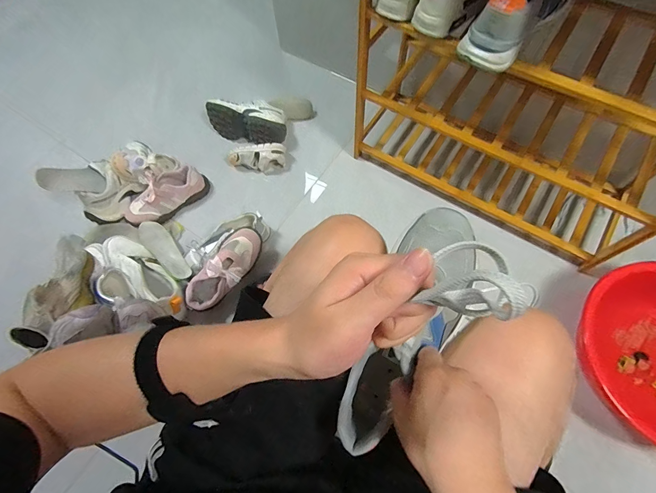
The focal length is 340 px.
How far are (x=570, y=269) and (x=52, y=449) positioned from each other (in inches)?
41.09

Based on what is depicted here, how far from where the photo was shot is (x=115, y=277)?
0.828 meters

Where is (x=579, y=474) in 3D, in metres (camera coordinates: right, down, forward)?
(0.564, 0.510, 0.762)

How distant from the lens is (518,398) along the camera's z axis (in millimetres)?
353

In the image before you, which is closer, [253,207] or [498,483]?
[498,483]

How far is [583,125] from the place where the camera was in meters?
0.750

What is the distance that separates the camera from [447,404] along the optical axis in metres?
0.294

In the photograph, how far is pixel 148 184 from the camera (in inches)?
36.04

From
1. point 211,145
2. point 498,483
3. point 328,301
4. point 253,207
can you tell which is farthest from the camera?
point 211,145

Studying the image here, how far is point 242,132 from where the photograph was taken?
108.5 centimetres

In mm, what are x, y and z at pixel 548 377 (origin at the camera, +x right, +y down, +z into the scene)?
(235, 140, 362)

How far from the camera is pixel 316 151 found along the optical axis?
41.46 inches

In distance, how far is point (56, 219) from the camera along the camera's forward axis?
130.8 cm

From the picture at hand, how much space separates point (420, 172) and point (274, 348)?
0.855m

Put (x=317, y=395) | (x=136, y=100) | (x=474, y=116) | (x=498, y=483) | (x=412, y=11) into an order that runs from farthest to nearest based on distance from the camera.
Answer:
(x=136, y=100)
(x=474, y=116)
(x=412, y=11)
(x=317, y=395)
(x=498, y=483)

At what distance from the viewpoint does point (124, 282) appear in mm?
828

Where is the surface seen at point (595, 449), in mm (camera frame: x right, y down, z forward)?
(598, 453, 759)

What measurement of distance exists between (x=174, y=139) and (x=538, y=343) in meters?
1.547

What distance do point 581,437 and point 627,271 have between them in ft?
1.272

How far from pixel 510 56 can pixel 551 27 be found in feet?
0.445

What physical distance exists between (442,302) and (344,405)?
0.763 ft

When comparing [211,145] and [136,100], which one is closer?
[136,100]

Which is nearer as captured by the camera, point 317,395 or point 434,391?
point 434,391
